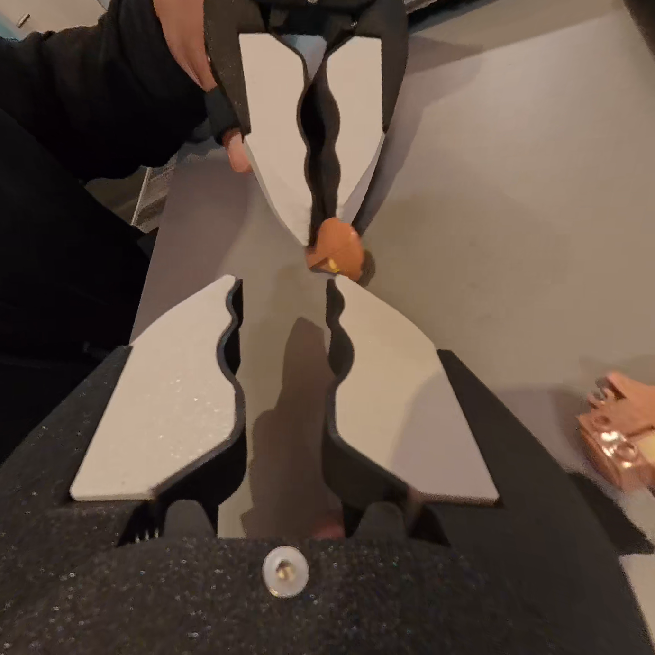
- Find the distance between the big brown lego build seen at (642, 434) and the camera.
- Around 10.7 centimeters.
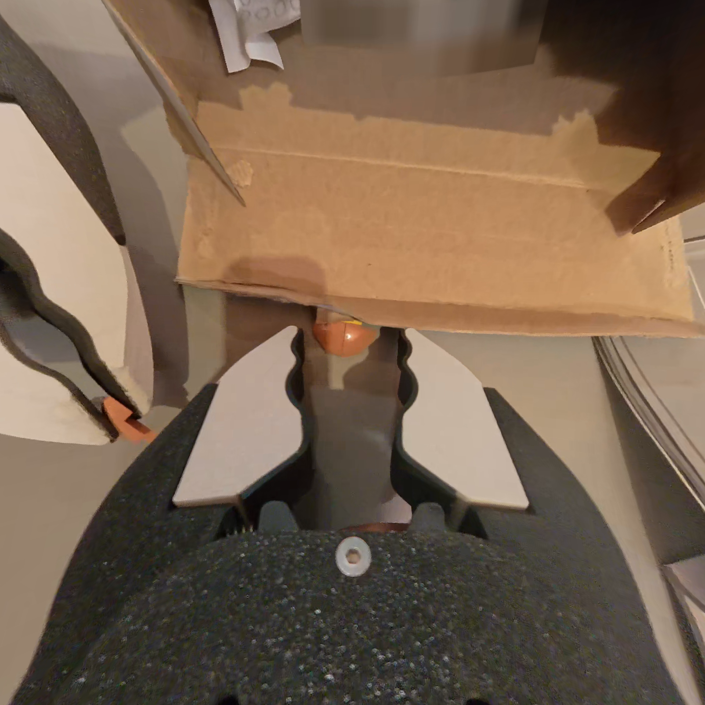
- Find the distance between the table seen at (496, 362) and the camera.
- Around 15.0 centimeters.
